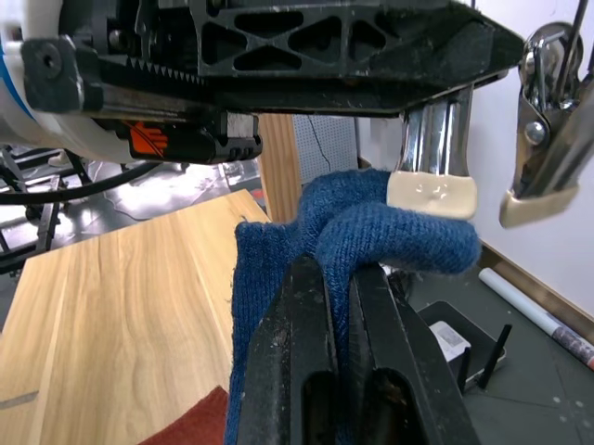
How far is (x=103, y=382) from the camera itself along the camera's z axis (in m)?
0.290

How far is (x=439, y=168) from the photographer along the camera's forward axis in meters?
0.085

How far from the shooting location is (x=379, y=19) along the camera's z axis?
73 millimetres

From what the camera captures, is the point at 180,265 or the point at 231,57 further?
the point at 180,265

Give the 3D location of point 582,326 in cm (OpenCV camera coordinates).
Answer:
(76.4, 29.2, 95.2)

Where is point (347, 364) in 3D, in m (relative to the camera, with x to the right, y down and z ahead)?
(0.009, 0.028, 0.068)

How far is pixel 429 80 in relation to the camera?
7.4cm

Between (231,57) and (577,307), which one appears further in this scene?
(577,307)

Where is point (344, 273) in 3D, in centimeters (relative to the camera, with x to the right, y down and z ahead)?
(1.0, 1.2, 7.6)

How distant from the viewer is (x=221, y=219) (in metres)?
0.485

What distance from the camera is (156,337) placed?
0.324 m

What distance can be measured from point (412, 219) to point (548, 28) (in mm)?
64

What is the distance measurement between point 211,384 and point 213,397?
1.01 inches

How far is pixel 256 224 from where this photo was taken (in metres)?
0.112

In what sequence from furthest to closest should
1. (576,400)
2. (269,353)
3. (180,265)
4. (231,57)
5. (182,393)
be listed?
(576,400)
(180,265)
(182,393)
(231,57)
(269,353)

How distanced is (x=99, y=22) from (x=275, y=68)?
0.046 metres

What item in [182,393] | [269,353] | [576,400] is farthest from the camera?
[576,400]

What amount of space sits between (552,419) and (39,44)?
1.125m

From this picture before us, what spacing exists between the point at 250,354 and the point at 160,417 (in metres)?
0.248

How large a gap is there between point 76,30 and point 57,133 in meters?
0.028

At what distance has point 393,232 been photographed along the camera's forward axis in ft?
0.247

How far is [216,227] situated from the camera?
1.538 feet

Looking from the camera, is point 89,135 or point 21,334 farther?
point 21,334
